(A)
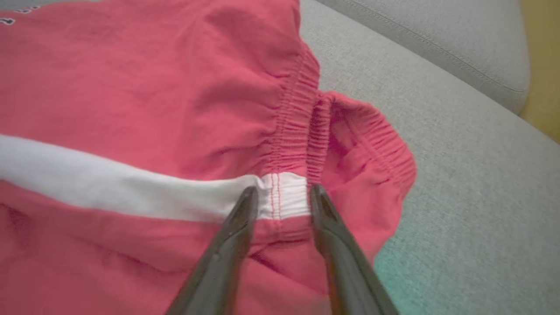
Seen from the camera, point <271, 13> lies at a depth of 0.098 m.
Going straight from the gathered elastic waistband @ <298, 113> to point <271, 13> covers 0.047 m.
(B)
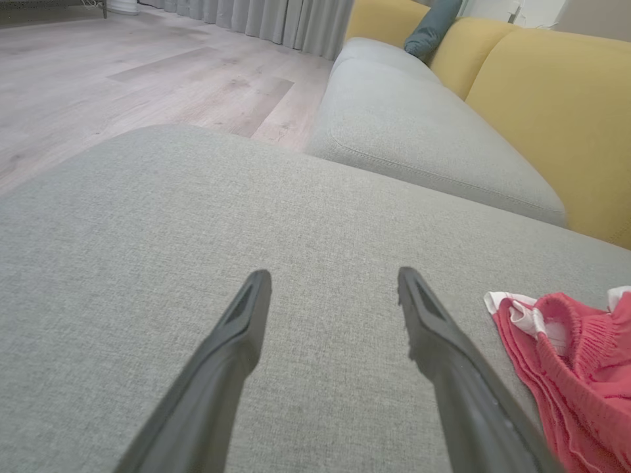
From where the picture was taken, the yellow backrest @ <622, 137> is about 0.606 m away.
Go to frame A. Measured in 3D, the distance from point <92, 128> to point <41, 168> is 0.028 m.
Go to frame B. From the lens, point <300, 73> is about 2.583 m away.
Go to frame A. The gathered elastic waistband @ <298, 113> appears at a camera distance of 0.107 m.
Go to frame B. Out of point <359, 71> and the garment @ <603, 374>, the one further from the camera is point <359, 71>.
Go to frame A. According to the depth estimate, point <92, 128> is 0.105 m from the camera.
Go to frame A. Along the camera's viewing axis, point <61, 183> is 0.089 m out.
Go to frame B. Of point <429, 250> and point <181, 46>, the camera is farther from point <181, 46>.
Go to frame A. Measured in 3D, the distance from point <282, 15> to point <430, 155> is 0.140 m.
